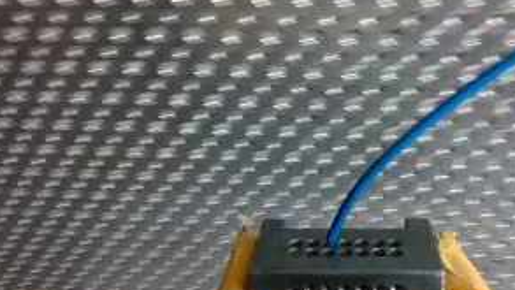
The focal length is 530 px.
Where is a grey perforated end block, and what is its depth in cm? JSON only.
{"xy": [382, 269], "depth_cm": 11.1}
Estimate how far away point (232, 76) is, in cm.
28.6
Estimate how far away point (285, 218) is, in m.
0.361
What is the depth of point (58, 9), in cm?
27.2
